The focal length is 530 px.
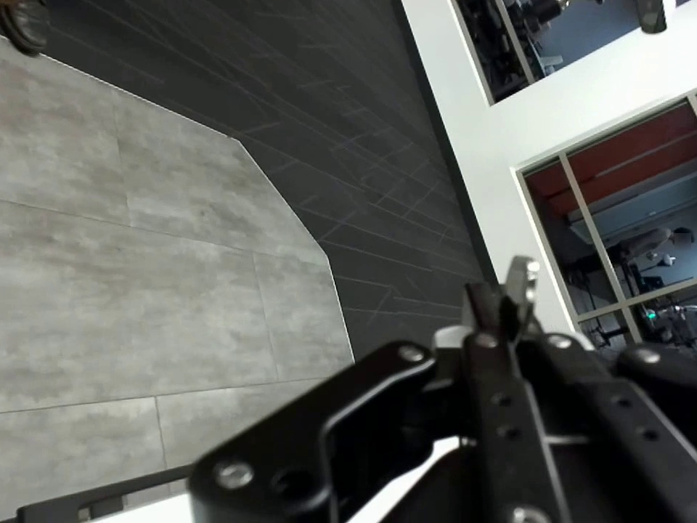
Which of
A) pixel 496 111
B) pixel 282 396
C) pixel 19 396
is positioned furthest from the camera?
pixel 496 111

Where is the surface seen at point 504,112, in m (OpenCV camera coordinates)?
(1.185, -1.130, 3.971)

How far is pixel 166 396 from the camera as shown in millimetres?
1361

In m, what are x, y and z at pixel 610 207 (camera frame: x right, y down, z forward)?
(1.949, -0.404, 3.824)

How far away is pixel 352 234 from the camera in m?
2.47

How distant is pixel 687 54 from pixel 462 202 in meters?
1.75

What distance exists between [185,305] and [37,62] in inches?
28.37

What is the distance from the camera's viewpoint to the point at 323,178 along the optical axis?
2442mm

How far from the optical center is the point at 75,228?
1.33m

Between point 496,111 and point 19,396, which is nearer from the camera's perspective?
point 19,396

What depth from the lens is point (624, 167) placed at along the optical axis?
3755mm

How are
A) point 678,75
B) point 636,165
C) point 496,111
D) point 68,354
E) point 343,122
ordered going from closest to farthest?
point 68,354, point 343,122, point 678,75, point 636,165, point 496,111

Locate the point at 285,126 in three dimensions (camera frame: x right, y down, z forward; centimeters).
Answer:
(-26.6, -58.1, 232.9)

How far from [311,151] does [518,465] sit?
2.42 meters

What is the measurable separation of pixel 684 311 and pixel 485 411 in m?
4.15

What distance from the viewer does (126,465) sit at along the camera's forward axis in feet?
3.99

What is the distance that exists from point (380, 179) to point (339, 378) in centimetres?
290.2

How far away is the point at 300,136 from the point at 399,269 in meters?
0.84

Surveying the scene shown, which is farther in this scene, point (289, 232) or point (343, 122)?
point (343, 122)

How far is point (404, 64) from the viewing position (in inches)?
164.42

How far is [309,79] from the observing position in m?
2.68

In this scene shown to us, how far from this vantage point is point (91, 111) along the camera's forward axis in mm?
1514

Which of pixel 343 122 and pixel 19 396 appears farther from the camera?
pixel 343 122
